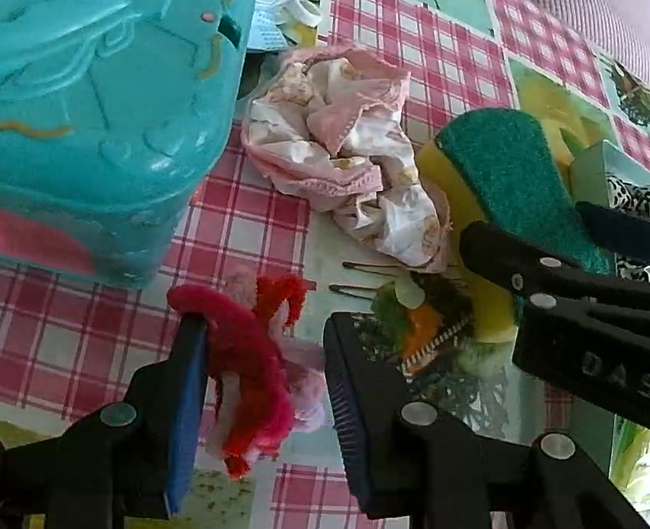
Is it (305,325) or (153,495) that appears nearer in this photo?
(153,495)

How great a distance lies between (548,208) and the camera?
0.19 meters

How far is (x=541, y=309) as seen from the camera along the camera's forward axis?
11.0 centimetres

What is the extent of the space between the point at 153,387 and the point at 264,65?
0.495 feet

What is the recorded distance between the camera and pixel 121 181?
68mm

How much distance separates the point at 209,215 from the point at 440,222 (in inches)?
3.40

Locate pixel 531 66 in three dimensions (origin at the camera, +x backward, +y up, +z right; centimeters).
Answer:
(-27.7, 12.8, 14.5)

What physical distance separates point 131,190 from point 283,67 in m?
0.12

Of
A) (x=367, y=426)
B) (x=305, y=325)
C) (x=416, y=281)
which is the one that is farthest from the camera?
(x=416, y=281)

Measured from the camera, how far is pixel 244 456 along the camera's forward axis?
11.1 cm

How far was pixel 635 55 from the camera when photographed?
42.3 cm

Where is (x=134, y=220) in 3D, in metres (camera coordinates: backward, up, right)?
(-0.078, 0.007, -0.034)

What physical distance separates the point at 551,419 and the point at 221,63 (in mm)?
200

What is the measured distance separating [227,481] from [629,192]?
239mm

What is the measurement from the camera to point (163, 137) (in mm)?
70

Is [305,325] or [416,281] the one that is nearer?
[305,325]

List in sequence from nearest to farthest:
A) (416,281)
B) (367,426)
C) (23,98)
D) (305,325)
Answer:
(23,98), (367,426), (305,325), (416,281)

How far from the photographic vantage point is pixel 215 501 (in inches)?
5.12

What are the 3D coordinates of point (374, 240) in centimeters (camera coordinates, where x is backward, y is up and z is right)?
(-16.7, 0.8, 1.8)

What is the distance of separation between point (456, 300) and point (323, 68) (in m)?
0.11

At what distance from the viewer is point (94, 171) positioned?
65mm

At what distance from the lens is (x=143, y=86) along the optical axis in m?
0.07

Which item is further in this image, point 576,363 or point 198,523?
point 198,523
